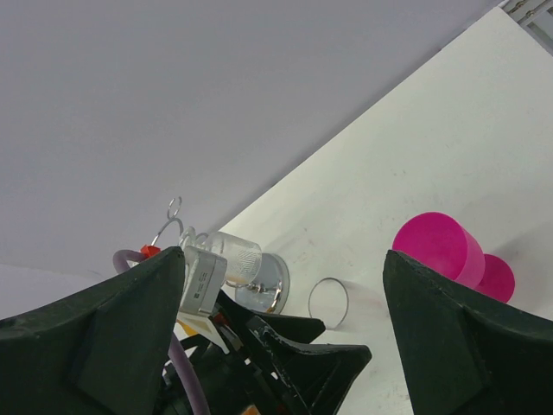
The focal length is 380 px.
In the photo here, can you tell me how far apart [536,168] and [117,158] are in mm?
700

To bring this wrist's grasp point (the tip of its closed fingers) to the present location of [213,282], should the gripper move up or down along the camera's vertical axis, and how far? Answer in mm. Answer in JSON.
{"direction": "down", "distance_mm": 34}

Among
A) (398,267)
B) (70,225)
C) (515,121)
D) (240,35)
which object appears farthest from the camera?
(70,225)

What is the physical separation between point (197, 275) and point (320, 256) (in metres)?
0.467

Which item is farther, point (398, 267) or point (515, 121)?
point (515, 121)

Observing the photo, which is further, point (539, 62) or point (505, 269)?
point (539, 62)

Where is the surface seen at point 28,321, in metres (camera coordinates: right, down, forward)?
(-0.050, 0.023, 0.077)

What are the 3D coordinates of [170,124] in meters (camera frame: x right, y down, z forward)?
(-0.193, -0.151, 0.694)

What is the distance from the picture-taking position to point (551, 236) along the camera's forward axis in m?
0.441

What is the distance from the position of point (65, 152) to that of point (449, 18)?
71.9 centimetres

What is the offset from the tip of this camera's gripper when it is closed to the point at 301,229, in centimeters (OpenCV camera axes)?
(4.8, 2.7, 61.1)

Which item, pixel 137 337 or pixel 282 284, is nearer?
pixel 137 337

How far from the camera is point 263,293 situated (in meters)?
0.759

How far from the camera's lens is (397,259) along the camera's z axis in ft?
0.425

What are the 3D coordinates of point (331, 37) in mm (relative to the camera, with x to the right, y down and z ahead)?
(90, -277, 607)

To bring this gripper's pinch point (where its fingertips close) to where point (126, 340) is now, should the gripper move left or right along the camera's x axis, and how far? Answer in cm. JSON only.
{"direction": "left", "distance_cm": 4.1}

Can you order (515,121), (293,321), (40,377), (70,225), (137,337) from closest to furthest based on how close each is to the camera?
(40,377) → (137,337) → (293,321) → (515,121) → (70,225)

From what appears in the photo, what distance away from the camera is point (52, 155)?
70.1 cm

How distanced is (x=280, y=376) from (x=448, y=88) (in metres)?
0.553

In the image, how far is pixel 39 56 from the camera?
0.554 meters

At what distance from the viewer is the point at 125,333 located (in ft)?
0.314

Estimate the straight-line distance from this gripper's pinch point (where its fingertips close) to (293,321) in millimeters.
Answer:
244

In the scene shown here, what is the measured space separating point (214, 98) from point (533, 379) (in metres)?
0.664

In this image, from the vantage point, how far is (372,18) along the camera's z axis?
1.942 feet

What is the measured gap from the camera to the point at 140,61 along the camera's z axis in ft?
1.927

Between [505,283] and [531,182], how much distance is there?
0.452 feet

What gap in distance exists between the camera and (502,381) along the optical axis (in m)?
0.066
